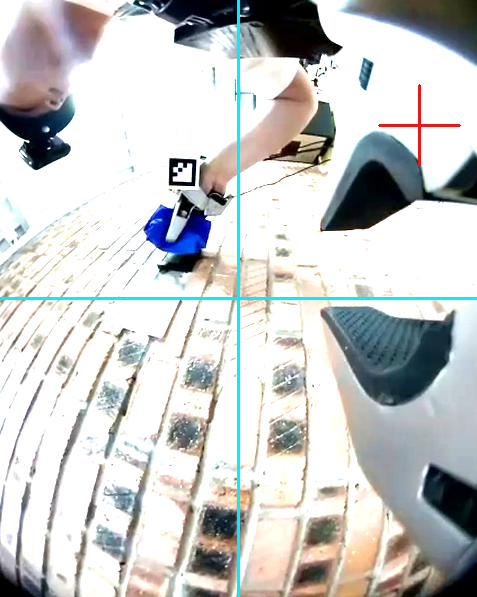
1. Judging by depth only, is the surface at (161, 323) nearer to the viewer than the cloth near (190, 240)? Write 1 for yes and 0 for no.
1
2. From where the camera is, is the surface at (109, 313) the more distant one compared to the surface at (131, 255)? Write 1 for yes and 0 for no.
0
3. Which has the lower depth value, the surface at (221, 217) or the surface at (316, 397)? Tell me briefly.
The surface at (316, 397) is the nearer one.
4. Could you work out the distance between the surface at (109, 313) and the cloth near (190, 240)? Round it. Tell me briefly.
Somewhere around 23cm.
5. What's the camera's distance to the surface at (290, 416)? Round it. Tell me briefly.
It's 19cm away.
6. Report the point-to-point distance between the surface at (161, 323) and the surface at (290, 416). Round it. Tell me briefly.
Just about 23cm.
